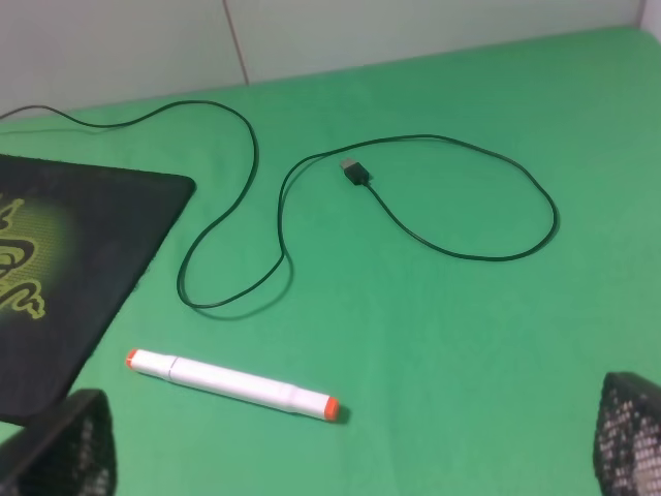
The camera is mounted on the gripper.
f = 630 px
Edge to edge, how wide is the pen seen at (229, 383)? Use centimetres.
about 1.7 centimetres
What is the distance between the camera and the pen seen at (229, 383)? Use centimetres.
about 41.1 centimetres
